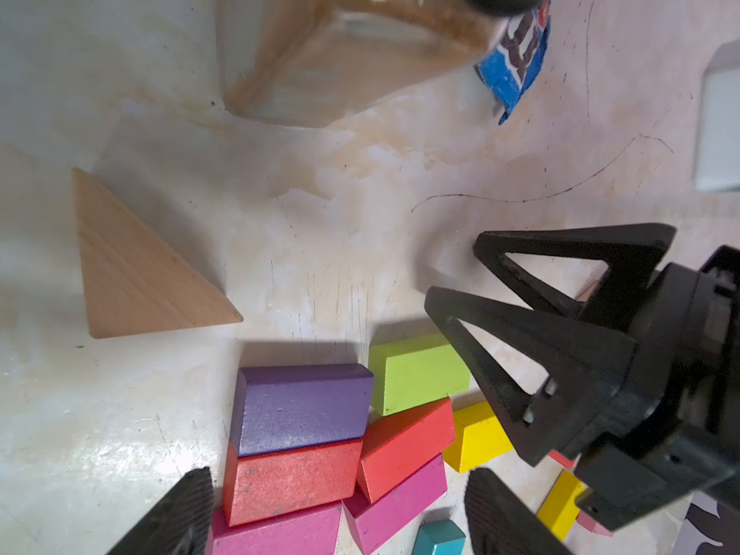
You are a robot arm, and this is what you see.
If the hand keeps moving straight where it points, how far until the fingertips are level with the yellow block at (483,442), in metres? 0.090 metres.
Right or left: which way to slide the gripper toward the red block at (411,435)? I'd say right.
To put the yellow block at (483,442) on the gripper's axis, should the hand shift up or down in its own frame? Move down.
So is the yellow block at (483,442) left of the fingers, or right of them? right
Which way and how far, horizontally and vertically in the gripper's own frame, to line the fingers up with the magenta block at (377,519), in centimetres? Move 2.3 centimetres right and 9.2 centimetres down.
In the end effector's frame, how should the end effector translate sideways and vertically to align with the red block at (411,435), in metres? It's 0.041 metres right and 0.055 metres down.
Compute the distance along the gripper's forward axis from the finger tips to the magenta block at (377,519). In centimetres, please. About 5.0 centimetres.
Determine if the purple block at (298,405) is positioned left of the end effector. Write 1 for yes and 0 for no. 1
